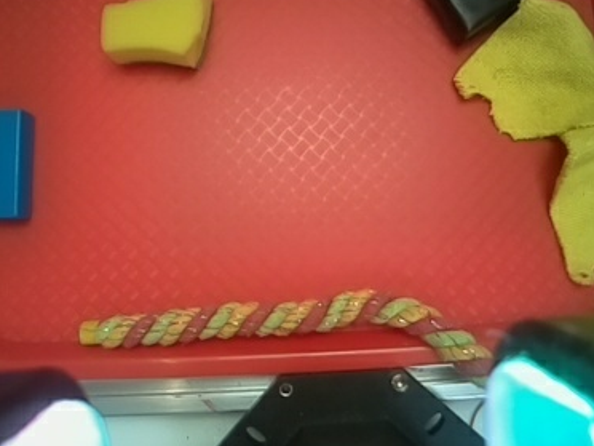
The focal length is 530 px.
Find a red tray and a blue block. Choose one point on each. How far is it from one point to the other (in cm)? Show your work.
Red tray: at (296, 207), depth: about 30.6 cm
Blue block: at (3, 165), depth: about 29.2 cm
Difference in the image plane: about 16.7 cm
Depth difference = 30.6 - 29.2 = 1.4 cm
Straight-line distance = sqrt(difference in the image plane^2 + depth difference^2) = sqrt(16.7^2 + 1.4^2) = 16.8 cm
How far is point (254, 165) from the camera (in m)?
0.308
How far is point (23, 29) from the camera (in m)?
0.313
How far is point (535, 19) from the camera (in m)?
0.306
